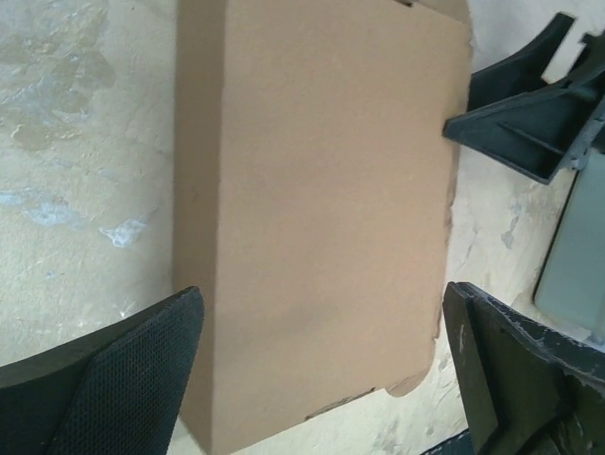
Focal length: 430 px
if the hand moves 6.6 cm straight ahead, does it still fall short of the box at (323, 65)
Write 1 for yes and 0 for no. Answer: 1
